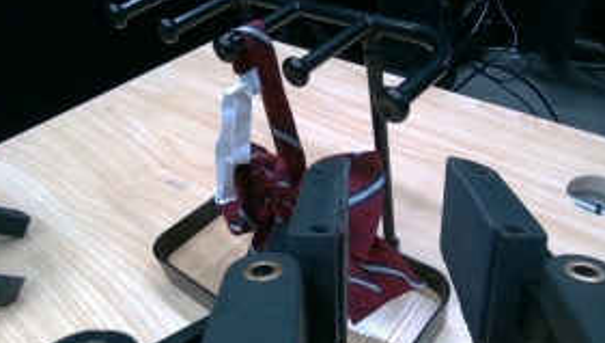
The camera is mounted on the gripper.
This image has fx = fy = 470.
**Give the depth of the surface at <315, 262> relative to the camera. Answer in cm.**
7.5cm.

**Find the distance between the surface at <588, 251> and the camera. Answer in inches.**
12.4in.

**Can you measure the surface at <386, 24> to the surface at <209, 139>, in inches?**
12.9in.

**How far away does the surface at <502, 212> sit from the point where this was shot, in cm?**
7.7cm.

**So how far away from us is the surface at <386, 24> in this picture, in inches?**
8.1in.

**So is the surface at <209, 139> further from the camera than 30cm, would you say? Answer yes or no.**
Yes.

